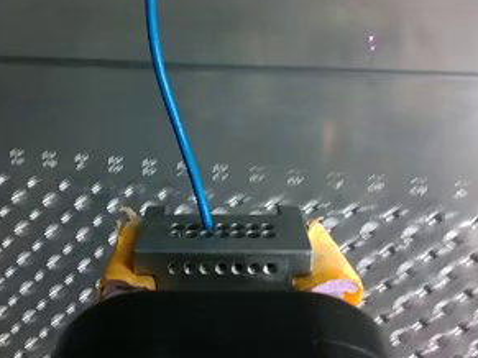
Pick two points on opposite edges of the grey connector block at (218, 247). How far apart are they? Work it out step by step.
Real size: about 4.2 cm
Edges: (133, 247), (309, 247)
Size in pixels = 309 - 133 = 176 px
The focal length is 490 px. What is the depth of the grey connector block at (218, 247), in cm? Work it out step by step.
Depth = focal length * real size / size in pixels = 490 * 4.2 / 176 = 11.7 cm
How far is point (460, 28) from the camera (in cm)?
22.4
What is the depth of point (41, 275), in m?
0.307
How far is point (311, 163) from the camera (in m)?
0.253
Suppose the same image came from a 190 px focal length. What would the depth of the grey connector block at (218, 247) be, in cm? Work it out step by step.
Depth = focal length * real size / size in pixels = 190 * 4.2 / 176 = 4.5 cm
